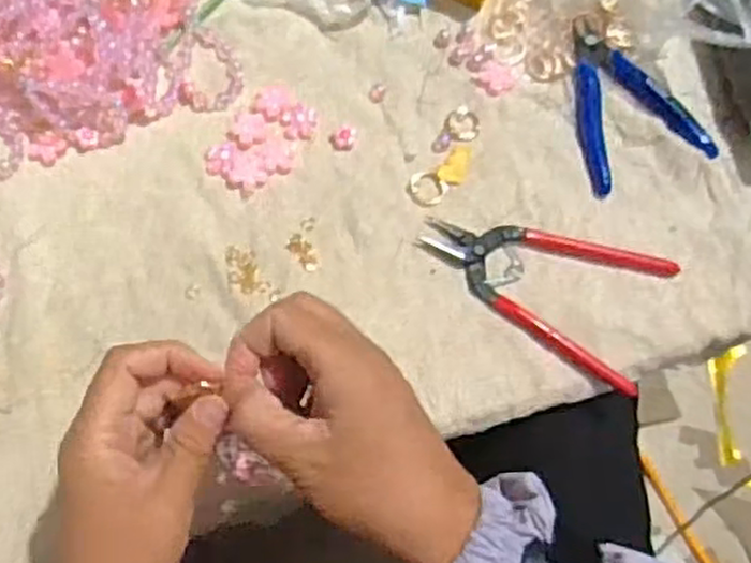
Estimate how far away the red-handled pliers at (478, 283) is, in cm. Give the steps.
Opposite edges: (429, 223), (636, 394)
Actual size across the line of sight ≈ 16.0 cm
Size in the image = √((636 - 429)² + (394 - 223)²) = 268 px
Focal length ≈ 810 px
Distance = focal length × actual size / size in the image = 810 × 16.0 / 268 = 48.4 cm
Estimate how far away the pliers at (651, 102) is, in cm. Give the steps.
Opposite edges: (574, 28), (716, 158)
Actual size across the line of sight ≈ 12.3 cm
Size in the image = √((716 - 574)² + (158 - 28)²) = 193 px
Distance = focal length × actual size / size in the image = 810 × 12.3 / 193 = 51.6 cm
